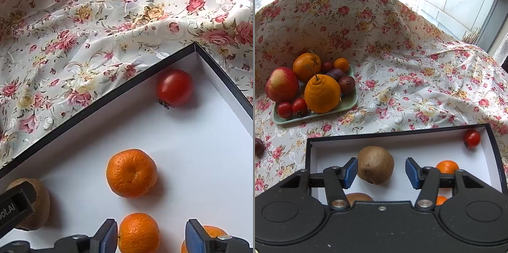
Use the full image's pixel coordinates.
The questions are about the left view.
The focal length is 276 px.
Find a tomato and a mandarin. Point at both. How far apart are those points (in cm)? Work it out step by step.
Tomato: pixel (175, 88), depth ≈ 24.4 cm
Mandarin: pixel (138, 237), depth ≈ 19.8 cm
Gap across the image ≈ 12.6 cm
Depth gap = 24.4 − 19.8 = 4.6 cm
Total distance = √(gap across the image² + depth gap²) = √(12.6² + 4.6²) = 13.4 cm
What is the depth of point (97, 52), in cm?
30.7
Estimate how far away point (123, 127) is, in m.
0.274
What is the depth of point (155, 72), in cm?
24.9
